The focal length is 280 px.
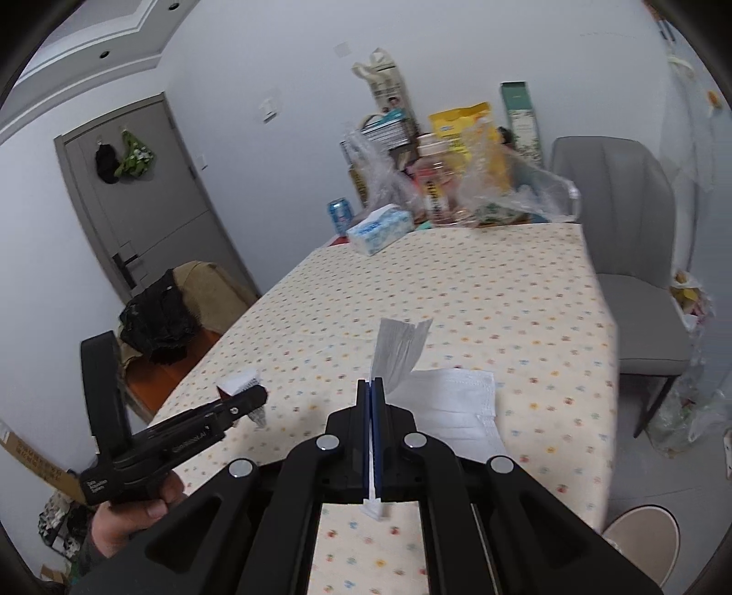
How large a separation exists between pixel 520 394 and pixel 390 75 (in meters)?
0.987

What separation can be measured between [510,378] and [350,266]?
45.1cm

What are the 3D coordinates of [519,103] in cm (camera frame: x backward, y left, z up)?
(-59.3, -48.1, 65.7)

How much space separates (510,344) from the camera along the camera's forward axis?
0.974 feet

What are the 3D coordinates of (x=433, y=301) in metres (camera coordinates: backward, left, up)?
(-0.416, -0.101, 0.019)

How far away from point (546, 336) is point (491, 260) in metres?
0.210

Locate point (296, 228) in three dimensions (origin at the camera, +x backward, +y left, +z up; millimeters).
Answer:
(-1461, 382, 468)

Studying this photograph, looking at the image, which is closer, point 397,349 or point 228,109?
point 397,349

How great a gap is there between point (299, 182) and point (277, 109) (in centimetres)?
40.7

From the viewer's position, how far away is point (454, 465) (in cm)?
6.6

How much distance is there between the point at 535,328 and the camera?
0.297 metres

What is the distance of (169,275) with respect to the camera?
2.423 ft

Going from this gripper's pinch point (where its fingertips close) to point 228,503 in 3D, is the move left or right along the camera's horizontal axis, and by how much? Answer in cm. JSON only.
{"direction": "left", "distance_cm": 3.5}

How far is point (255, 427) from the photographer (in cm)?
33.1

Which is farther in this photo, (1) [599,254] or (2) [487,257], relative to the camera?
(1) [599,254]

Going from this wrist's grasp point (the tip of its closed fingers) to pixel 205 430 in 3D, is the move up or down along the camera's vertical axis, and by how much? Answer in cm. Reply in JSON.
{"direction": "down", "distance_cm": 4.0}

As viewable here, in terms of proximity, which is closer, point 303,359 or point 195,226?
point 303,359

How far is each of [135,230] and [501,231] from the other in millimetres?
1806

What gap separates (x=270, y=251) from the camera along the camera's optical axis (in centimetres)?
167.6

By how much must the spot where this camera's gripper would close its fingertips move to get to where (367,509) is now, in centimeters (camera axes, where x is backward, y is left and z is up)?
(-7.6, 0.0, -13.6)

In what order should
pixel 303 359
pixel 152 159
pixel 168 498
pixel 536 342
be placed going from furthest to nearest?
1. pixel 152 159
2. pixel 303 359
3. pixel 536 342
4. pixel 168 498

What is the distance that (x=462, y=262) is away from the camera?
18.80 inches

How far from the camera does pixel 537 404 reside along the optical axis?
0.224m

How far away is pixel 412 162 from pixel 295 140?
62.4 cm

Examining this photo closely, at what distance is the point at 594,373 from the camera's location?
0.217 metres

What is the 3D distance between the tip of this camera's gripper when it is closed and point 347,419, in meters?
0.033

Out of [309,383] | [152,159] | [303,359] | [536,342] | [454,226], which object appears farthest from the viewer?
[152,159]
